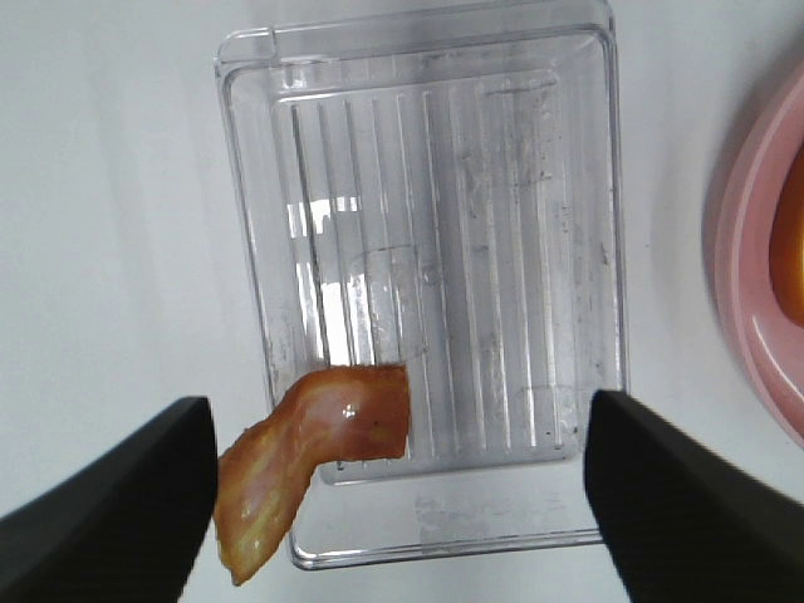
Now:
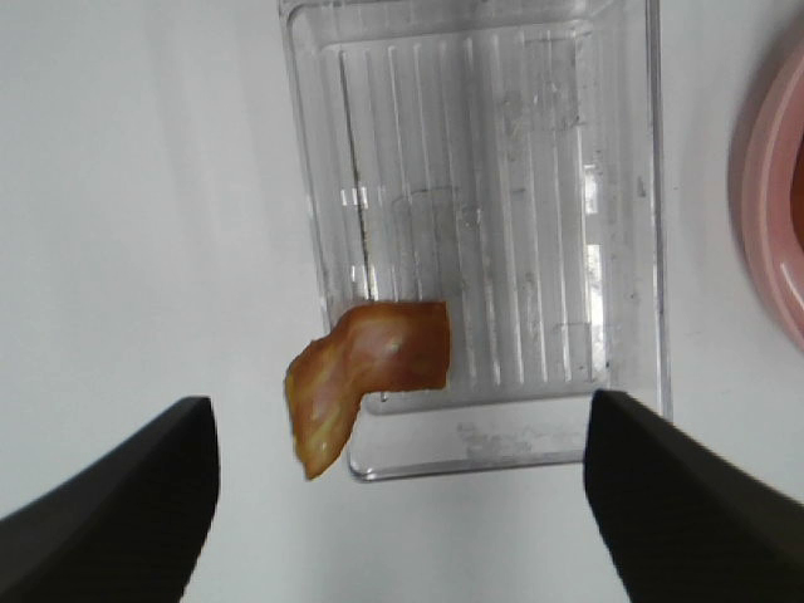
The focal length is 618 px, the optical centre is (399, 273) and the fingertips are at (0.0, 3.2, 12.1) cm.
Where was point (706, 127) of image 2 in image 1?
[678, 181]
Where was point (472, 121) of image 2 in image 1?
[432, 176]
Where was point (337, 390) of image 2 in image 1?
[277, 476]
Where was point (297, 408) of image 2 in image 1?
[222, 511]
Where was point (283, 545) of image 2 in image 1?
out of view
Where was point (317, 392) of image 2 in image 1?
[249, 486]
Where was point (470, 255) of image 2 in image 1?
[430, 316]
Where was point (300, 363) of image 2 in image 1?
[230, 458]
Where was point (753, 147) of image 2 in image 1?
[728, 197]
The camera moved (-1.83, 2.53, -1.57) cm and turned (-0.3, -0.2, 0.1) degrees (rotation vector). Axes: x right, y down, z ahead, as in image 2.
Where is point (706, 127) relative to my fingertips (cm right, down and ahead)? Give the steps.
Same point in image 1: (678, 181)
Lens distortion: small
Without the rotation = (678, 181) rotated by (0.3, 0.2, -0.1) degrees = (681, 177)
Parallax in y = 177 - 127 = 50 px
Pixels from centre = 177 - 273 = -96 px
Depth = (focal length · move down - pixels from centre · move ahead) / parallax = (618 · 2.53 - (-96) · (-1.57)) / 50 = (1563.54 - 150.72) / 50 = 1412.82 / 50 = 28.3 cm
Right of the camera ≈ 13.8 cm
Down from the camera ≈ -6.6 cm
Offset = (right, down, depth) - fingertips = (13.8, -6.6, 28.3) - (0.0, 3.2, 12.1) = (13.8, -9.8, 16.2) cm
If I closed now, would that point be between the fingertips? no
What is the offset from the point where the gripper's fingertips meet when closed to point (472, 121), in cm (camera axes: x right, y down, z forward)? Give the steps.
Same point in image 1: (432, 176)
Lens distortion: small
Without the rotation = (432, 176) rotated by (0.3, 0.2, -0.1) degrees = (434, 173)
Parallax in y = 173 - 121 = 52 px
Pixels from centre = 173 - 273 = -100 px
Depth = (focal length · move down - pixels from centre · move ahead) / parallax = (618 · 2.53 - (-100) · (-1.57)) / 52 = (1563.54 - 157) / 52 = 1406.54 / 52 = 27.0 cm
Right of the camera = (x - centre x) · depth / focal length = (472 - 399) · 27.0 / 618 = 3.2 cm
Down from the camera = (y - centre y) · depth / focal length = (121 - 273) · 27.0 / 618 = -6.6 cm
Offset = (right, down, depth) - fingertips = (3.2, -6.6, 27.0) - (0.0, 3.2, 12.1) = (3.2, -9.8, 14.9) cm
If I closed now, would that point be between the fingertips? no
